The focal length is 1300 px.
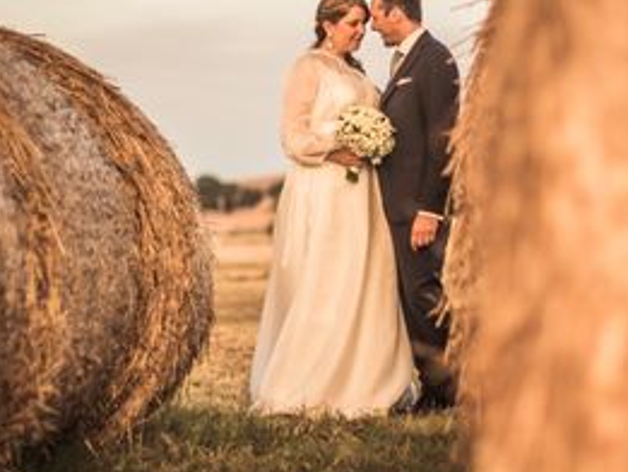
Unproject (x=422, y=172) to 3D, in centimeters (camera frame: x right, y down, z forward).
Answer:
(82, -48, 978)

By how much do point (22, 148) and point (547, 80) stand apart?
3.73 metres

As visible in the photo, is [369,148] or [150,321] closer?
[150,321]

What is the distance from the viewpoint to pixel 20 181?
18.8 ft

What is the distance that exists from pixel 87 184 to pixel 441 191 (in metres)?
4.02

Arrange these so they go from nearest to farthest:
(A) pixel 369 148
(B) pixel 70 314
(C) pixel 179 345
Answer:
(B) pixel 70 314 → (C) pixel 179 345 → (A) pixel 369 148

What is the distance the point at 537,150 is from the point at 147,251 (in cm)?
451

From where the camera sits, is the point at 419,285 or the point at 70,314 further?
the point at 419,285

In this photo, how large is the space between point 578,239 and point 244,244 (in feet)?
133

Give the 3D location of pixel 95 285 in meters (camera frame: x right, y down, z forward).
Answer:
(-1.03, 0.23, 6.15)

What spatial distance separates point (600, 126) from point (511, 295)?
39cm

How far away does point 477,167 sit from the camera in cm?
527

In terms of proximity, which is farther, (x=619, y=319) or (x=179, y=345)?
(x=179, y=345)

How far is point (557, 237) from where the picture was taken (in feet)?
7.94

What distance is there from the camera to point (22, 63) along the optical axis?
21.5 feet

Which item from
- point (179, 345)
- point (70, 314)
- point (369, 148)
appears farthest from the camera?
point (369, 148)

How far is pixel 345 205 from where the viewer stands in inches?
389

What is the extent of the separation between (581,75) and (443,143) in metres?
7.46

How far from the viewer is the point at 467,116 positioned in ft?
18.4

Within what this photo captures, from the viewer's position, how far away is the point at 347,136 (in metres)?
9.54

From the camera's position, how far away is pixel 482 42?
5.58m

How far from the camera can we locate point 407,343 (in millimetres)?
9878

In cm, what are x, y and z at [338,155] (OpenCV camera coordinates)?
(18, -61, 983)
